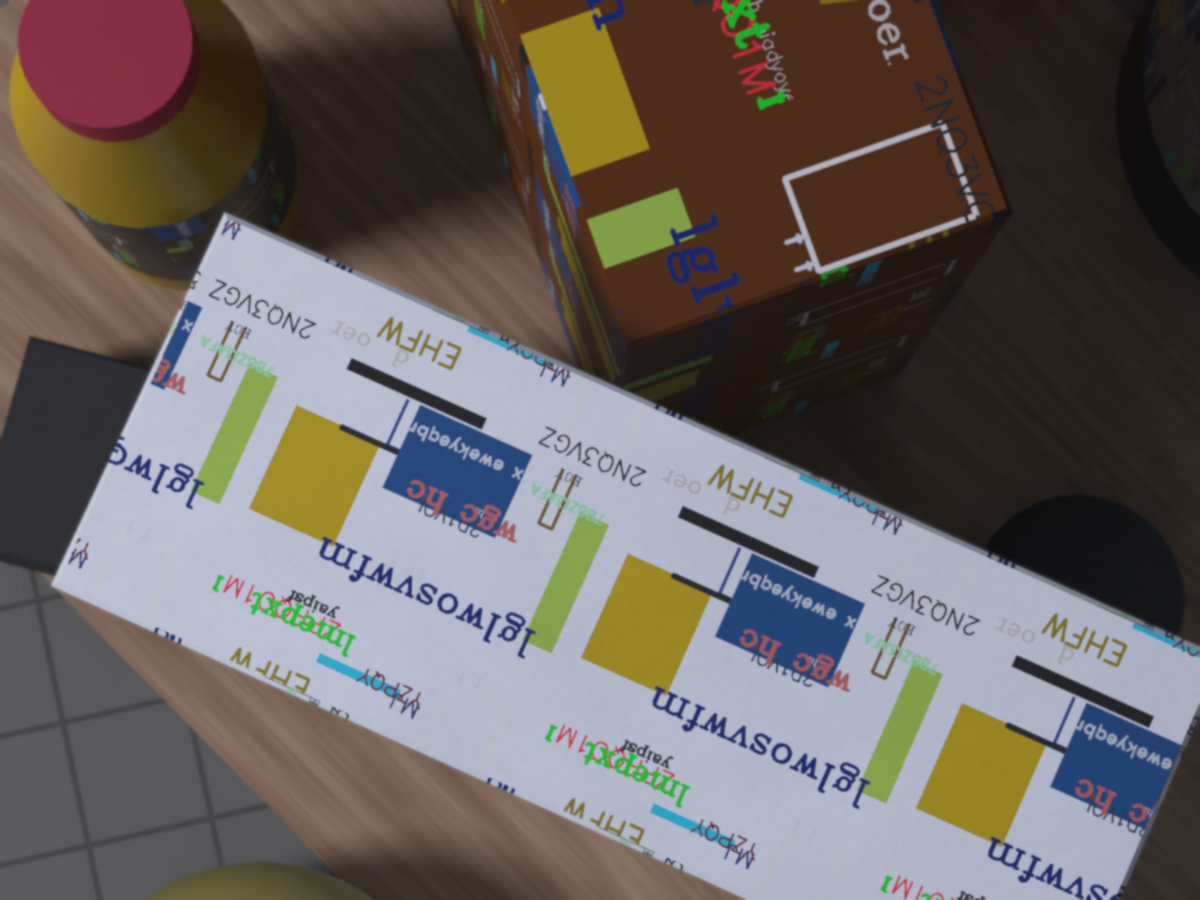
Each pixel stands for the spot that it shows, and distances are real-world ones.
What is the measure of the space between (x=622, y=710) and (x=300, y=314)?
0.241 ft

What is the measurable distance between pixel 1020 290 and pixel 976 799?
9.93 inches

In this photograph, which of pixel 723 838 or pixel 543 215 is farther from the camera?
pixel 543 215

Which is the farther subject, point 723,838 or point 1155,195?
point 1155,195

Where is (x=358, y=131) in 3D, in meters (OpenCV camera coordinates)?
(-0.051, -0.067, 0.746)

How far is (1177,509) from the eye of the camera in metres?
0.738

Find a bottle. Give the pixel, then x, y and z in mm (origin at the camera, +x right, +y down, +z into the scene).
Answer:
(153,127), at (-78, -56, 619)

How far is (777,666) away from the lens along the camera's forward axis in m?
0.509

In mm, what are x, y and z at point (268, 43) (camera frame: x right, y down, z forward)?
(-70, -85, 748)

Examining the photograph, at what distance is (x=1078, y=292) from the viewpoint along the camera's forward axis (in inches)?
29.24

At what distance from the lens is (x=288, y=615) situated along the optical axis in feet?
1.671

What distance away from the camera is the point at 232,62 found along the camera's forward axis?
0.641m

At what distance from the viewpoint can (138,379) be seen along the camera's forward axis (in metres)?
0.697

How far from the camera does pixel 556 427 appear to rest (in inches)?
20.17

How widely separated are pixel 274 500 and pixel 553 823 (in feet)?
0.766

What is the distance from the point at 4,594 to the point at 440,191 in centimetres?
12.3

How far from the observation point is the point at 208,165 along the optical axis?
0.644 meters

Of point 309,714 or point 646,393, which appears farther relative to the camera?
point 309,714
